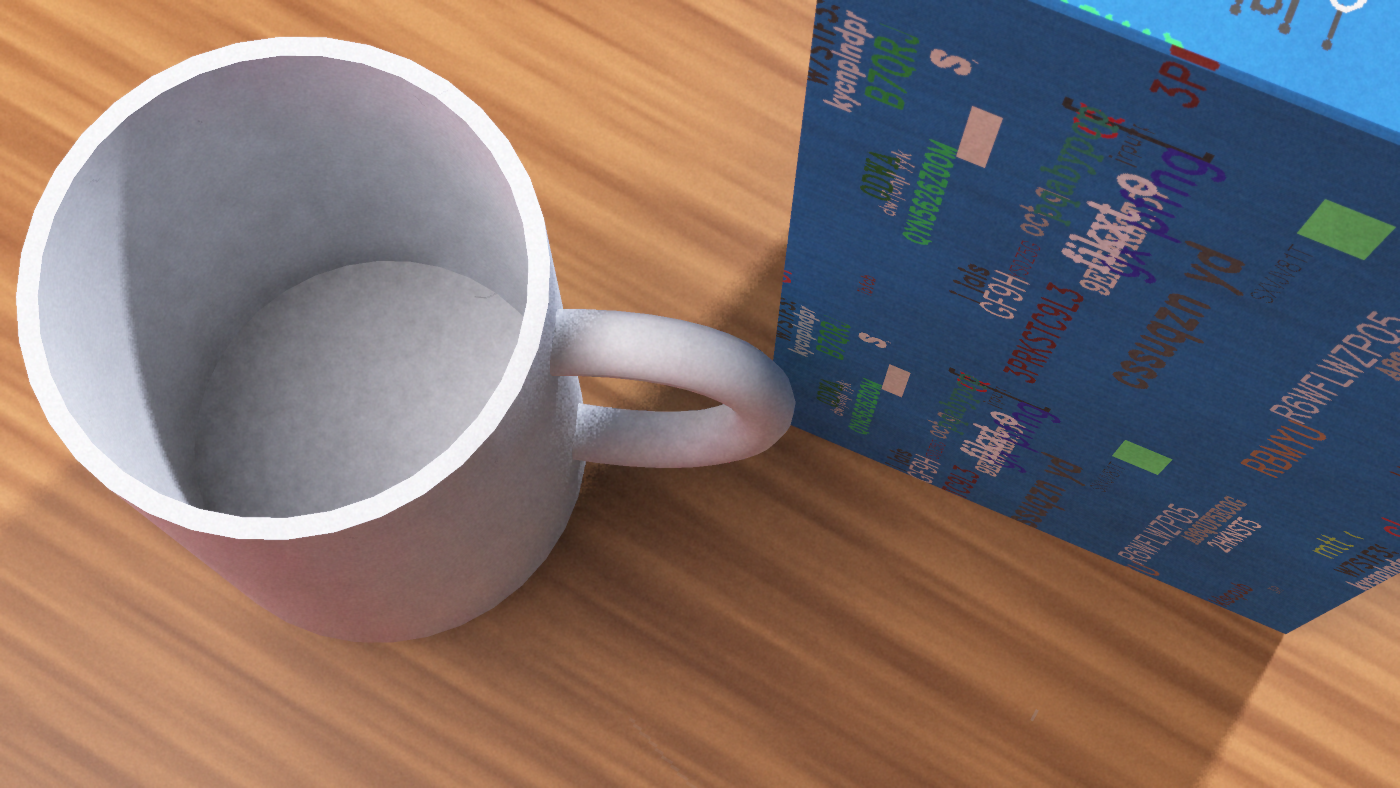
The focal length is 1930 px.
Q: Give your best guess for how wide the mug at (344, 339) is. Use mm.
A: 74 mm
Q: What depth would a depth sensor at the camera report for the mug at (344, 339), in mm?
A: 361 mm
